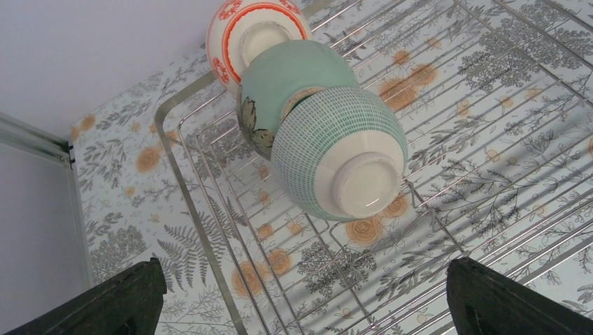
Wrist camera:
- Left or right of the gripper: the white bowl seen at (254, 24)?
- Left.
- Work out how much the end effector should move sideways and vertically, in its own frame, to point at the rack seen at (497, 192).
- Right 8.0 inches / down 3.4 inches.
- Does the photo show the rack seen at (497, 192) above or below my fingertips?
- Above.
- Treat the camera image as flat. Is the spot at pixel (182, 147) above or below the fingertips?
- Above.
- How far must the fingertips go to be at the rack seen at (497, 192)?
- 11.9 inches.
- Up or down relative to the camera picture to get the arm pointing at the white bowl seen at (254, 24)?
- Up.
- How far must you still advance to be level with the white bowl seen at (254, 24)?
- 8.9 inches.
